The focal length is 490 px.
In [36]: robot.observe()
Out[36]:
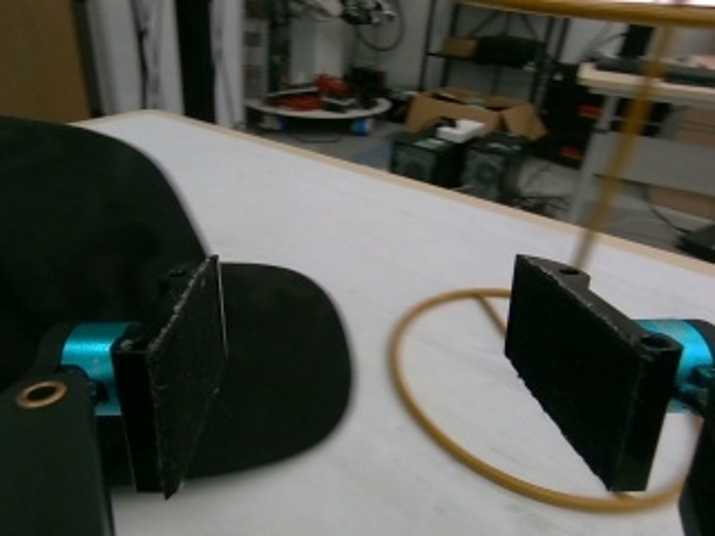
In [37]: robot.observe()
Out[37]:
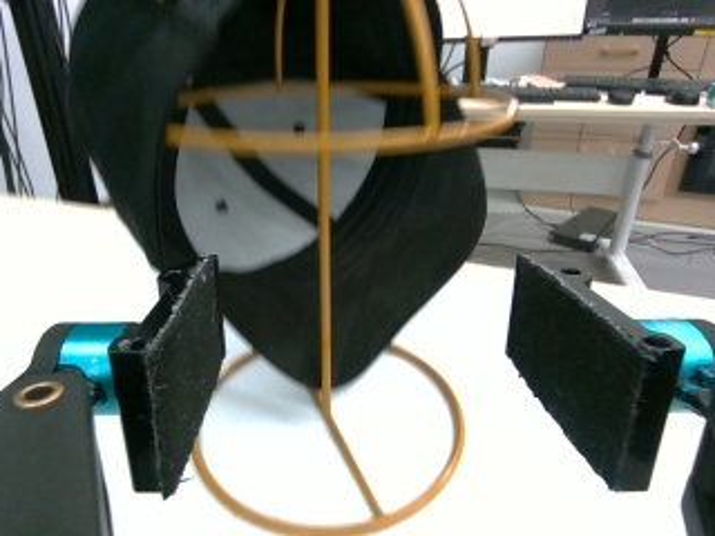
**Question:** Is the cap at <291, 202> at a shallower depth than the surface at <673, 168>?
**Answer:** yes

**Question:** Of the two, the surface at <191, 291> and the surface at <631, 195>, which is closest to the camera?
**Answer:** the surface at <191, 291>

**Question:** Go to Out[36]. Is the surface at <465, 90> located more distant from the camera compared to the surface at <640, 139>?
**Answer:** yes

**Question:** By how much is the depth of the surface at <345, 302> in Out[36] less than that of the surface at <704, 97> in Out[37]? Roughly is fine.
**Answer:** 44 in

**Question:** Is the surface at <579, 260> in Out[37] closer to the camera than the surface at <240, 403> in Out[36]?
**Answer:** no

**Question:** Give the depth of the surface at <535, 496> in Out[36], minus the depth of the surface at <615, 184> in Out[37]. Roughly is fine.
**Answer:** -62 in

